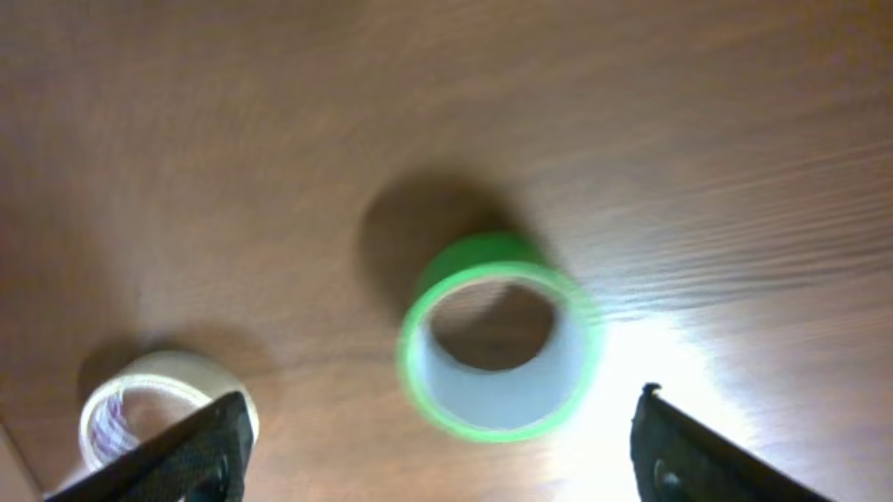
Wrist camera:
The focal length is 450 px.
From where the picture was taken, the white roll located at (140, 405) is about 10.8 inches away.
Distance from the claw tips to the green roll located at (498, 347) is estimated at 6.7 inches.
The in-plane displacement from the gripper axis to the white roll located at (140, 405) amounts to 7.3 inches left and 5.1 inches down.
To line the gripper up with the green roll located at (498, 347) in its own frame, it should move 1.2 inches right and 3.5 inches down.
